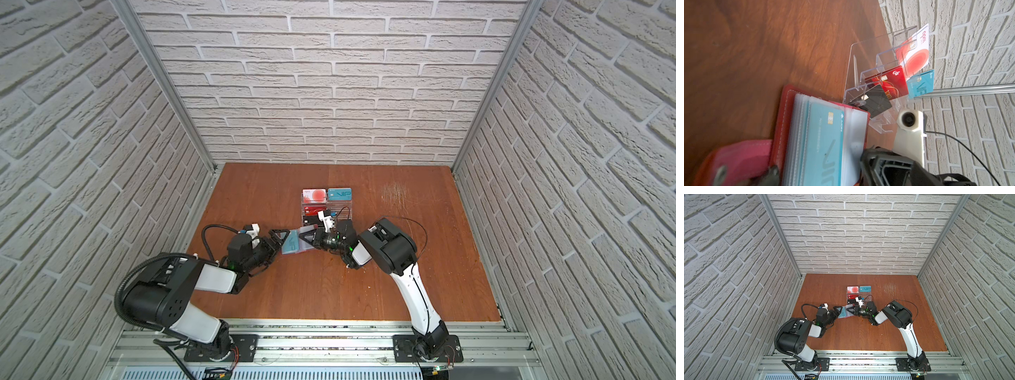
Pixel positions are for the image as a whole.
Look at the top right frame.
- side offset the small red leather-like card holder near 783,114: 5cm left.
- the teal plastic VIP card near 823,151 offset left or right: 2cm left.
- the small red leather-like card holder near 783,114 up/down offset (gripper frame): 3cm up.
